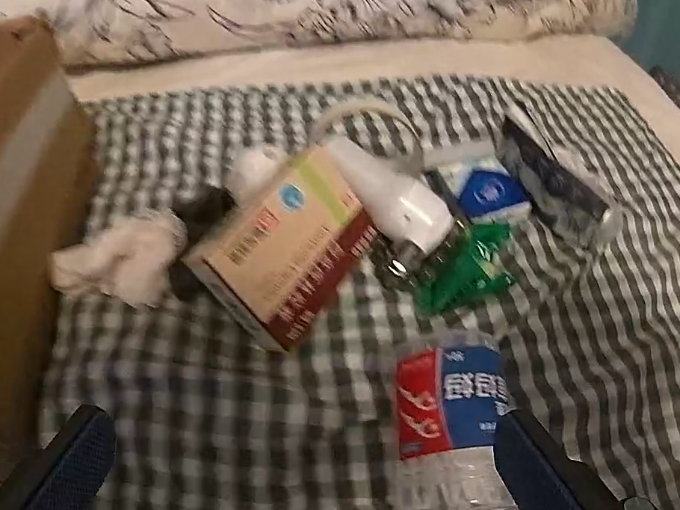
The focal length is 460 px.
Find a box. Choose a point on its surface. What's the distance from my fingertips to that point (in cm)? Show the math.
Where the fingertips would meet: at (302, 401), depth ≈ 13.1 cm
Box: at (277, 258), depth ≈ 25.4 cm
Forward = object depth - fingertip depth = 25.4 - 13.1 = 12.3 cm
Right of the fingertips ≈ -1.4 cm
Down from the fingertips ≈ -4.7 cm
Straight-line distance = √(forward² + right² + down²) = √(12.3² + (-1.4)² + (-4.7)²) = 13.2 cm
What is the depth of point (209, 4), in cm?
41.8
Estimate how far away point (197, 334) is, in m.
0.27
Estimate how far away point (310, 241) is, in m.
0.27
